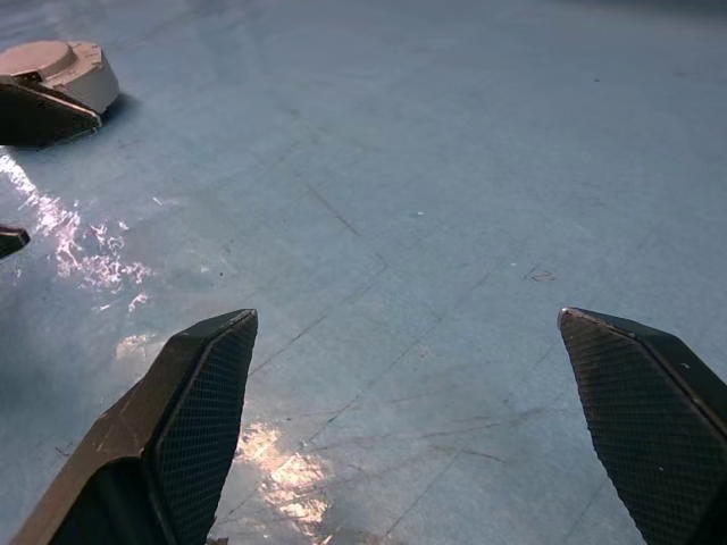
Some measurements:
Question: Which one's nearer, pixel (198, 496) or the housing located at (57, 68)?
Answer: Pixel (198, 496)

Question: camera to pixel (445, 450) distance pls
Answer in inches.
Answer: Approximately 6in

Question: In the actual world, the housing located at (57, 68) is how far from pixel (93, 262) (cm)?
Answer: Approximately 18cm

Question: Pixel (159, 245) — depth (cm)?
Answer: Approximately 23cm

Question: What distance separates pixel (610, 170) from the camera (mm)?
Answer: Approximately 238mm

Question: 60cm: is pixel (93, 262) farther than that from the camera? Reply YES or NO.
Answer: NO

